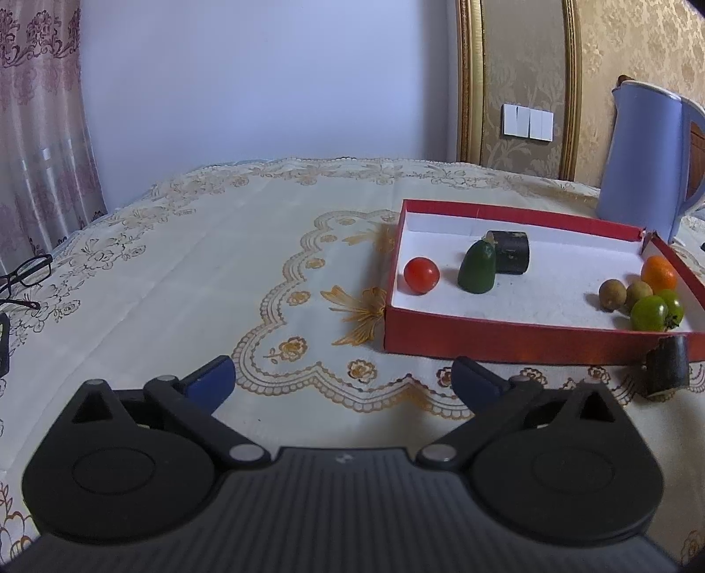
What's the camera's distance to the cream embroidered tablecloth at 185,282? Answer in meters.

around 0.274 meters

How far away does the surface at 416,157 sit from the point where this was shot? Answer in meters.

around 0.918 meters

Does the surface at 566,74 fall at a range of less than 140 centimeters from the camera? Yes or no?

yes

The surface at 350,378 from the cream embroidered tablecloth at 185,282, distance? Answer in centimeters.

around 18.3 centimeters

